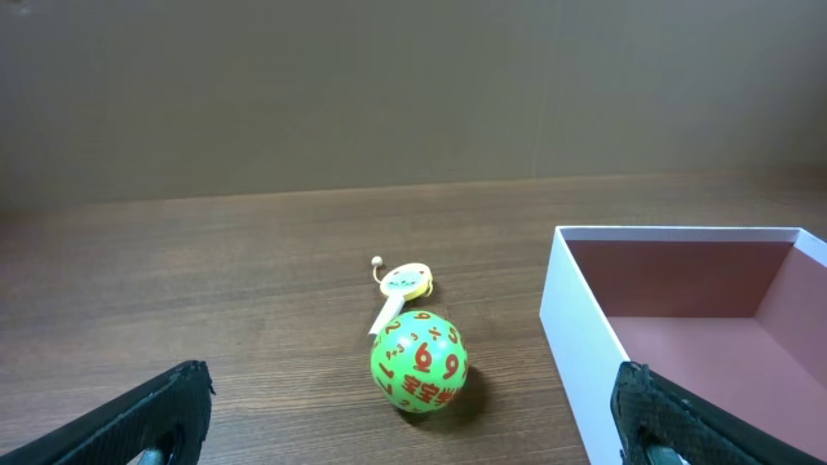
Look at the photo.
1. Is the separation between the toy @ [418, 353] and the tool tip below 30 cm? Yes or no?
yes
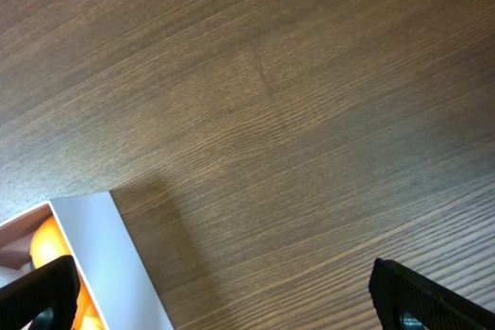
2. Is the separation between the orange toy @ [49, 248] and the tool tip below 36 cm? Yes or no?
yes
